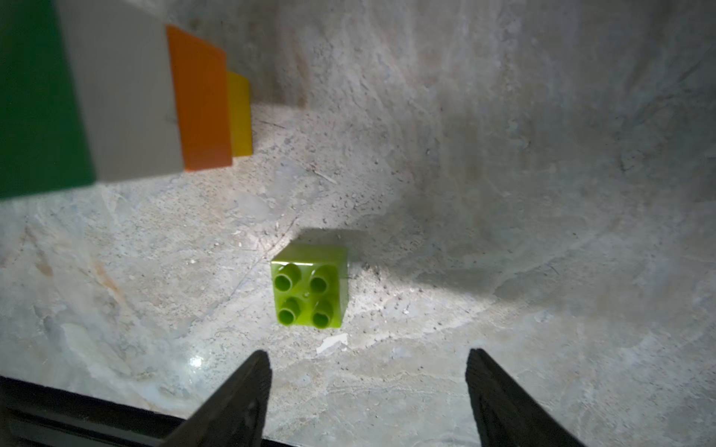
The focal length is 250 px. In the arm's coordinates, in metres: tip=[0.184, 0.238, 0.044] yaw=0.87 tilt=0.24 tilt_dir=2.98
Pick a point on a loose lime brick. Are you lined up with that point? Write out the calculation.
Loose lime brick: at (310, 288)
Spot straight below the gripper: (375, 301)
Gap right in the picture ≈ -0.028 m
Gap up in the picture ≈ 0.019 m
Picture right, in the arm's axes = (cos(yaw), sin(yaw)) = (cos(0.87), sin(0.87)) = (0.645, 0.764)
Picture up, in the arm's axes = (-sin(yaw), cos(yaw)) = (-0.764, 0.645)
Move = gap right * picture right + gap up * picture up = -0.028 * (0.645, 0.764) + 0.019 * (-0.764, 0.645) = (-0.033, -0.009) m
Target = tip + move = (0.184, 0.238) + (-0.033, -0.009) = (0.151, 0.229) m
Distance to move = sqrt((-0.033)^2 + (-0.009)^2) = 0.034 m
Lined up (within 0.02 m)? 0.034 >= 0.02, so no
